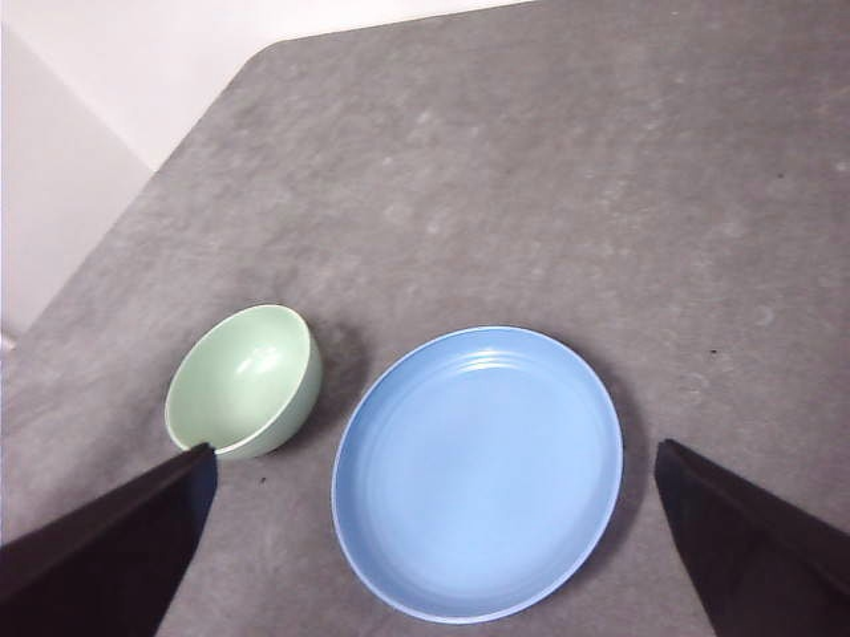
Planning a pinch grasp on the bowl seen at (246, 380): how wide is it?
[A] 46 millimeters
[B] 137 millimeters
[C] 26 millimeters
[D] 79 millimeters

B

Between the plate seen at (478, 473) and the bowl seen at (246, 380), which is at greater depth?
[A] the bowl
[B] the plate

A

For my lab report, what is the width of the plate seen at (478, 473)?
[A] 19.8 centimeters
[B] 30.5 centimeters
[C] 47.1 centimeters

A

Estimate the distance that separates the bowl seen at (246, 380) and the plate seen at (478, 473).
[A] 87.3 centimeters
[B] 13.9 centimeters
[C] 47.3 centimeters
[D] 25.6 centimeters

D

